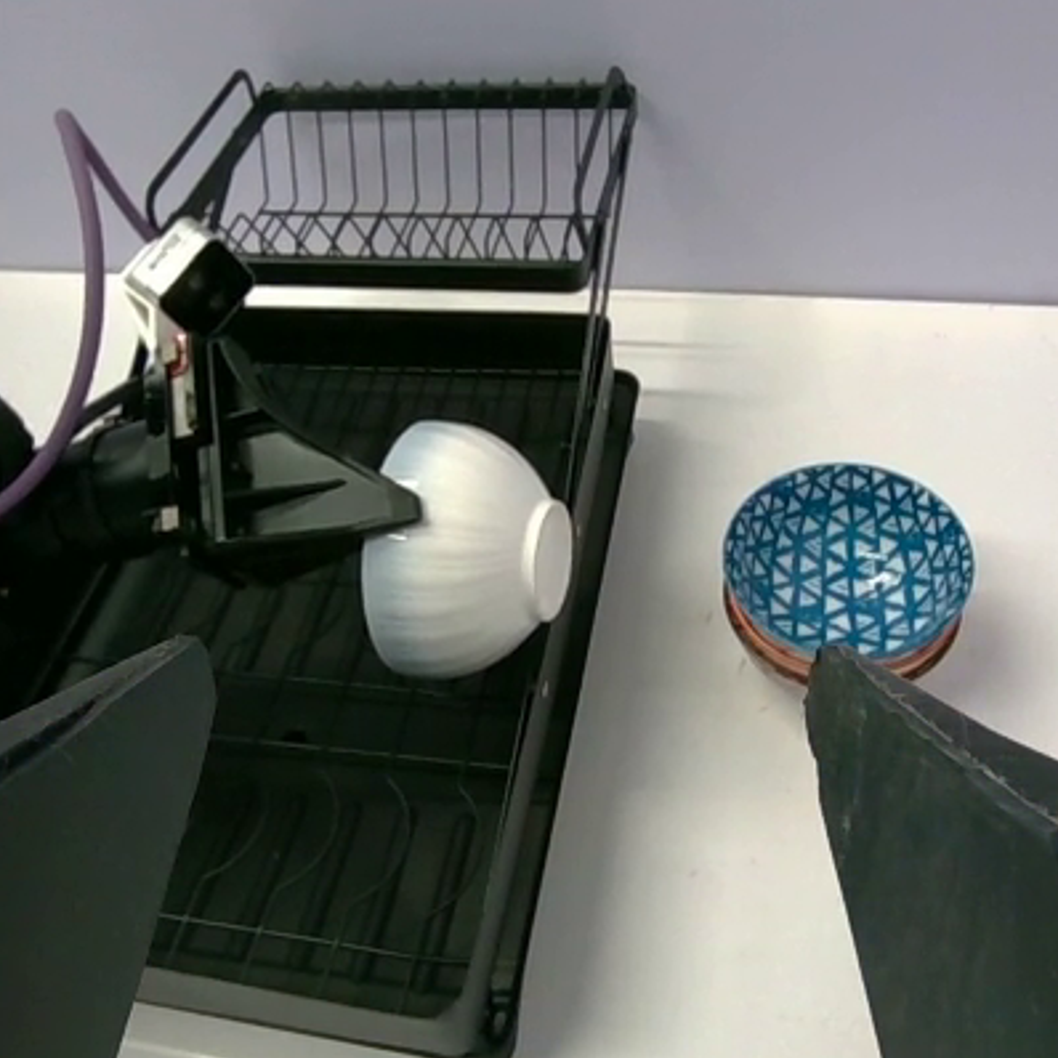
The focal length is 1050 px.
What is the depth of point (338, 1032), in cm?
41.3
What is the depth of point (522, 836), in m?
0.449
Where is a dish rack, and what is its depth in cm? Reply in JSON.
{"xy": [354, 883], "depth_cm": 49.5}
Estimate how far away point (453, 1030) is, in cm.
39.2
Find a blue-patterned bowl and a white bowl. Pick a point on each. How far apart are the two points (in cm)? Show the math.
Blue-patterned bowl: pixel (846, 554), depth: about 55.5 cm
White bowl: pixel (461, 586), depth: about 44.1 cm
Gap in the image plane: about 19.5 cm
Depth gap = 55.5 - 44.1 = 11.4 cm
Distance = sqrt(gap in the image plane^2 + depth gap^2) = sqrt(19.5^2 + 11.4^2) = 22.6 cm
